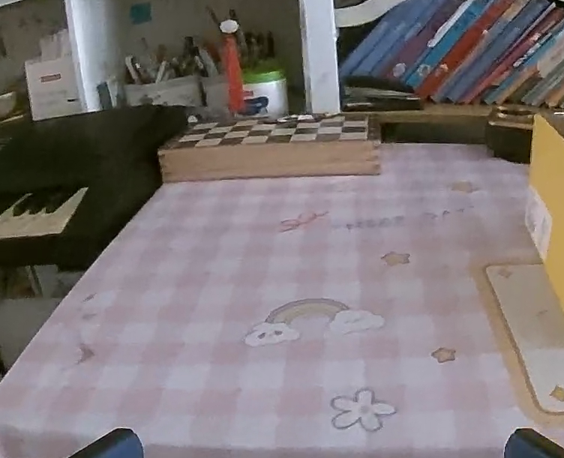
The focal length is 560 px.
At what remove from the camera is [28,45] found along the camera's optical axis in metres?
1.131

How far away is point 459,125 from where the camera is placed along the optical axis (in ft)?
2.707

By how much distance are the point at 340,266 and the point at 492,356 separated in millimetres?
170

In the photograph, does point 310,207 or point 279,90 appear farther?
point 279,90

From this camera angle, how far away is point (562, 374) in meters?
0.331

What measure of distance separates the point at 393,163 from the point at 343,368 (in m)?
0.420

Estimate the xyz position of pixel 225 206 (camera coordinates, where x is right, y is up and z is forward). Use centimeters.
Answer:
(-6.5, 2.6, 64.4)

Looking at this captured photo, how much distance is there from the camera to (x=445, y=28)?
82.3 cm

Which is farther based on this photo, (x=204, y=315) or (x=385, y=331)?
(x=204, y=315)

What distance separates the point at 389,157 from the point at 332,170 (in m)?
0.102

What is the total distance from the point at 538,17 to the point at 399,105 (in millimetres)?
276

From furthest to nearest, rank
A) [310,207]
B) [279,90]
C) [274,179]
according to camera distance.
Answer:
[279,90] → [274,179] → [310,207]

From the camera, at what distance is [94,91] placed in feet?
3.161

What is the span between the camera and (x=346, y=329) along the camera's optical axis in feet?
1.327

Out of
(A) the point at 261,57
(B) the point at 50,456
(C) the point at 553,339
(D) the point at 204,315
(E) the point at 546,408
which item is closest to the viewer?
(E) the point at 546,408

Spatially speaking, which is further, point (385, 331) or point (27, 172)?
point (27, 172)

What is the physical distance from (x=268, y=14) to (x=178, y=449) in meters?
0.892

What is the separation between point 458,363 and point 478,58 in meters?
0.632

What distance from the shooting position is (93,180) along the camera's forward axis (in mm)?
698

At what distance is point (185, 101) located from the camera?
100.0 cm

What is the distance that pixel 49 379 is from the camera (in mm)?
380

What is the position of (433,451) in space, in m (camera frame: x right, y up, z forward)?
(0.085, -0.124, 0.290)

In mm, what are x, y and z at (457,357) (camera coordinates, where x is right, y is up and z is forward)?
(119, -86, 362)
